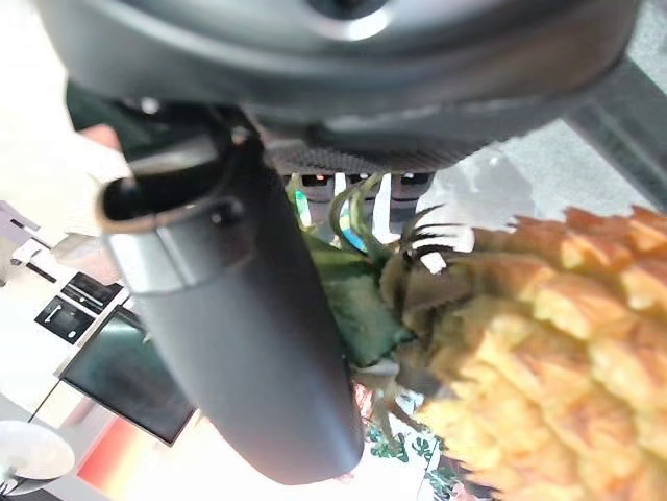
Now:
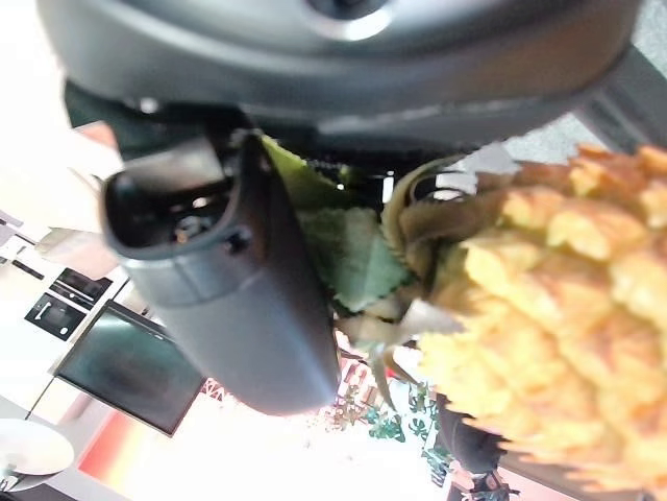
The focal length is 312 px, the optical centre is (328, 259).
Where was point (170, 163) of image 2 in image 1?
moved
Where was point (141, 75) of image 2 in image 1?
on the gripper
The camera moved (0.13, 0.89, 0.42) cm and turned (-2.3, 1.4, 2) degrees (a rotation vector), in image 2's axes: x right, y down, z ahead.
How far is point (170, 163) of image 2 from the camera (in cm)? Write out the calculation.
Match in image 1: it moved, so can't triangulate
Depth ≈ 5.5 cm
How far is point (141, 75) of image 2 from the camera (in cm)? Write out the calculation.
Match in image 1: it moves with the camera, so can't triangulate
Depth ≈ 4.8 cm
